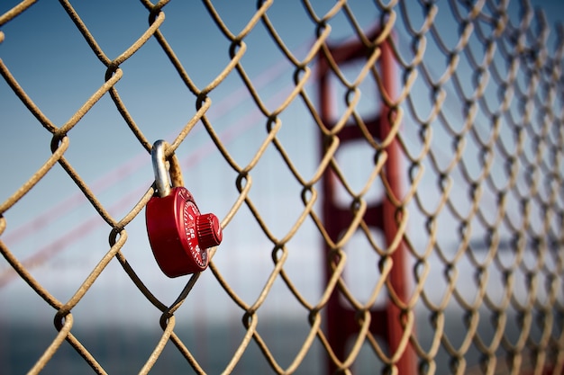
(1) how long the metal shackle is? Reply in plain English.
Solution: It measures roughly 0.031 m.
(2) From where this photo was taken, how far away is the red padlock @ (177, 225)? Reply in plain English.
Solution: I'd say 0.438 m.
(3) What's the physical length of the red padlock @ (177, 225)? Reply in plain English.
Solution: 0.072 m, roughly.
